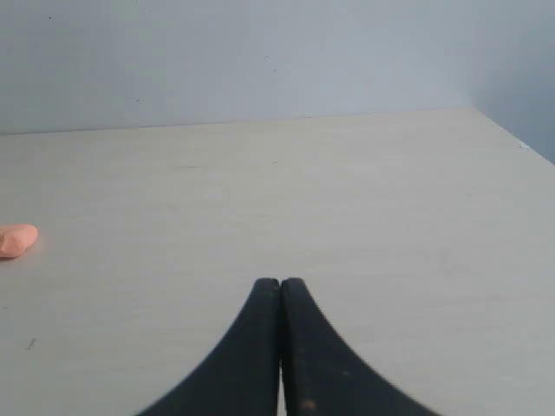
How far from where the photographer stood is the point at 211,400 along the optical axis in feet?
0.208

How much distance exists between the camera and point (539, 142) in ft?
2.547

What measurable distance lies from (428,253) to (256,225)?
173 millimetres

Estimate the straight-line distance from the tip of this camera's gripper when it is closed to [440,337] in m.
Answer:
0.251

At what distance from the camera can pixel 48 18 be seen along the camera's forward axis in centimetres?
58.0

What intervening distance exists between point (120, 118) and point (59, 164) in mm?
133

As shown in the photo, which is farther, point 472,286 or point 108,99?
point 108,99

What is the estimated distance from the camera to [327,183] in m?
0.521

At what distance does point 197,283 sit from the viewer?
38.0 centimetres

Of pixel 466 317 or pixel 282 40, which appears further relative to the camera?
pixel 282 40

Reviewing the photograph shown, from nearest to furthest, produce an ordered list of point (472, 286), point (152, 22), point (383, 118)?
point (472, 286) < point (152, 22) < point (383, 118)

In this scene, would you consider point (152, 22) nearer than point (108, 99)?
Yes

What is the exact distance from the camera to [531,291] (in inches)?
14.34

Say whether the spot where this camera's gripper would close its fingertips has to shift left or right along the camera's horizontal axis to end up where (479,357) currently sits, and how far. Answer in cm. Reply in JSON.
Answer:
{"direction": "right", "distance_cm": 14.5}

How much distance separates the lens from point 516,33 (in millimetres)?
657

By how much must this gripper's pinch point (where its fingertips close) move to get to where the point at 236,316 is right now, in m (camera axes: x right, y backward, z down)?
(-0.034, -0.228, 0.068)

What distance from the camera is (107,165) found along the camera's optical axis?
56.3cm

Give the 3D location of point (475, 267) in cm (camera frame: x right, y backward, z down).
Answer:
(18.1, -39.1, 6.9)

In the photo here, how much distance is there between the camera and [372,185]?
1.687 feet

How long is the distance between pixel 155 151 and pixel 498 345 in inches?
18.39

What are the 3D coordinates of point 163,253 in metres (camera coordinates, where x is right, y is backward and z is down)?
(-0.109, -0.415, 0.060)

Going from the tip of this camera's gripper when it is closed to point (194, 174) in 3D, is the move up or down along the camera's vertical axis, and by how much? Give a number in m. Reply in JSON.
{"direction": "up", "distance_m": 0.055}

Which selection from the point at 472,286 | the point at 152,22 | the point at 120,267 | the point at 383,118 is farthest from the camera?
the point at 383,118

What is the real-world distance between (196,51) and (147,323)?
416 millimetres

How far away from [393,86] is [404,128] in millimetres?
80

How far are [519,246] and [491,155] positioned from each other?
0.200 meters

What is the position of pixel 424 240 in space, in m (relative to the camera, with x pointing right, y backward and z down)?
(0.147, -0.425, 0.048)
